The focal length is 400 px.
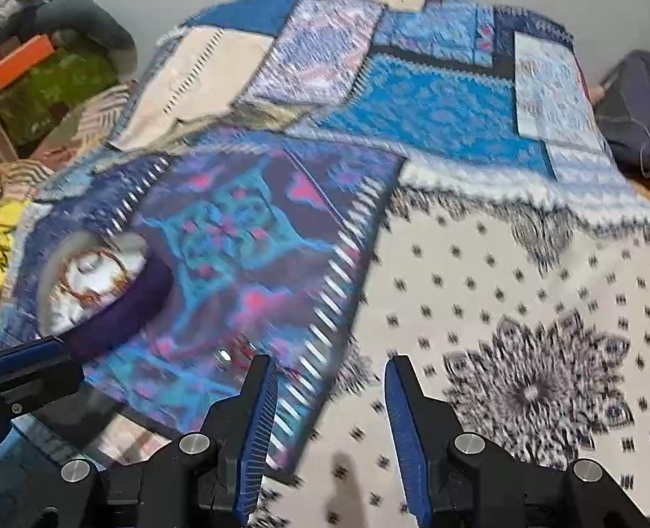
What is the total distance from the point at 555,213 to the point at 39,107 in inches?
68.80

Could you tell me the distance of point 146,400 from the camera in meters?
0.211

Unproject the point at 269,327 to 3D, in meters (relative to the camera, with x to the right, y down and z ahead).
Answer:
(-0.033, 0.038, 0.236)

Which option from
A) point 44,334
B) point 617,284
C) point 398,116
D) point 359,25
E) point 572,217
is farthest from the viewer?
point 359,25

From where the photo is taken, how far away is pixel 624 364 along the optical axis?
0.469 feet

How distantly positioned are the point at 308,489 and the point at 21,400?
139 millimetres

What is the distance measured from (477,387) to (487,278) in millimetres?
69

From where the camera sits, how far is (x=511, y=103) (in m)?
0.477

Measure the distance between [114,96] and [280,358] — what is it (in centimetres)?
108.2

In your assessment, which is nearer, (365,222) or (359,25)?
(365,222)

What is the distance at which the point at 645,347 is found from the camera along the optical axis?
0.146 metres

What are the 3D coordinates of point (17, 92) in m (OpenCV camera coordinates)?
(-1.252, -0.707, 1.157)

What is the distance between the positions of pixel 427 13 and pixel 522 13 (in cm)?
17.6

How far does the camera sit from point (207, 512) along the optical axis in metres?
0.063

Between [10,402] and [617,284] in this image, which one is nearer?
[10,402]

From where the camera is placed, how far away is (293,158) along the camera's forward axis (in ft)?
1.028

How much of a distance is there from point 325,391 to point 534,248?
157 millimetres

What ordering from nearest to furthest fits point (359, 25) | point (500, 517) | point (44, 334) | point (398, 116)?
point (500, 517) < point (44, 334) < point (398, 116) < point (359, 25)

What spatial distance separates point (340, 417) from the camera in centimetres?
19.9

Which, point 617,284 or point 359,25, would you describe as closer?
point 617,284

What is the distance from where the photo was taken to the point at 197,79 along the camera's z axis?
57.9 cm

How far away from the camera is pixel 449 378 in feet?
0.662

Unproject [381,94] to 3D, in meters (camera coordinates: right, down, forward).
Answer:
(0.078, -0.237, 0.518)
